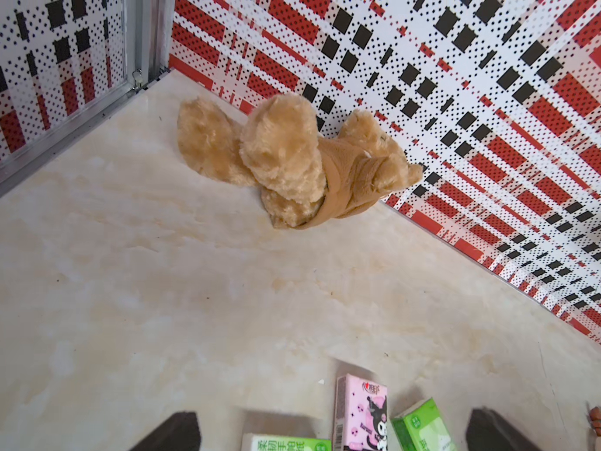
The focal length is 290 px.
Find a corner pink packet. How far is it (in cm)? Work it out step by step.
Pixel: (361, 418)
Opposite edges: (335, 421), (387, 423)
Span in the image = sqrt((387 - 335)^2 + (423 - 421)^2) = 52 px
True span ≈ 5.4 cm
Distance from the camera = focal length * true span / span in the image = 290 * 5.4 / 52 = 30.1 cm
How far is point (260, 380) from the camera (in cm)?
28.2
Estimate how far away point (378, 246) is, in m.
0.47
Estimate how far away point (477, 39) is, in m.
0.37
